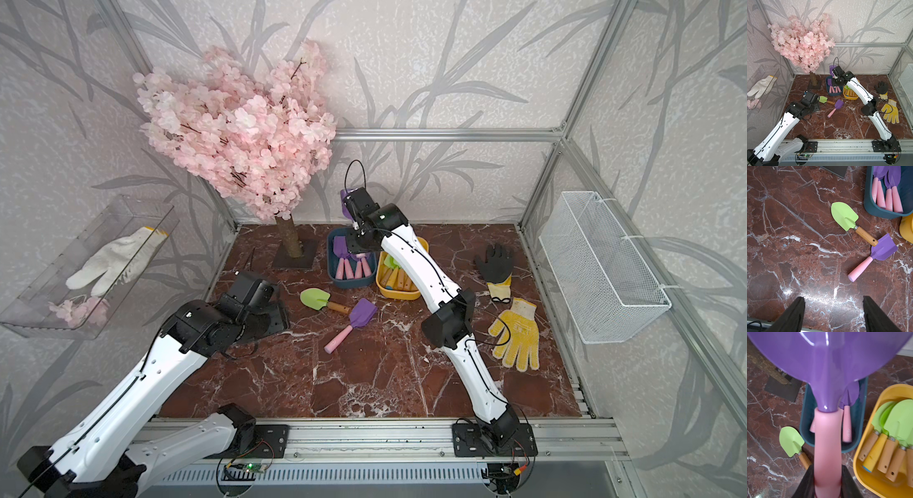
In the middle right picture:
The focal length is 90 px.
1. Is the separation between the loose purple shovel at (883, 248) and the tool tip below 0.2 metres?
no
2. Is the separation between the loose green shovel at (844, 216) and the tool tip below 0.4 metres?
yes
